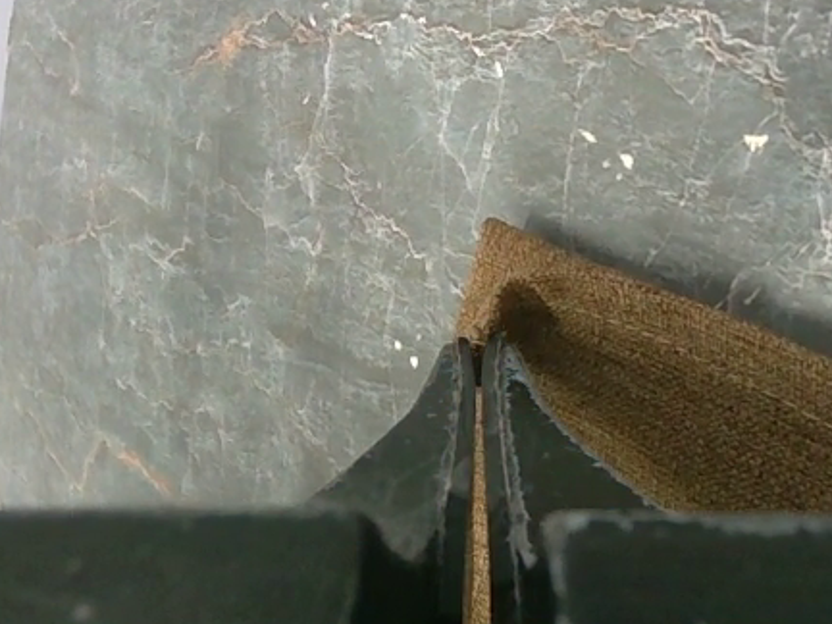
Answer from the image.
Query: left or right of the jaws: the cloth seen at (730, 418)
Result: right
Query: Work out how far the cloth seen at (730, 418) is from the camera's viewpoint. Roughly is fine. Don't use digits.
Result: five inches
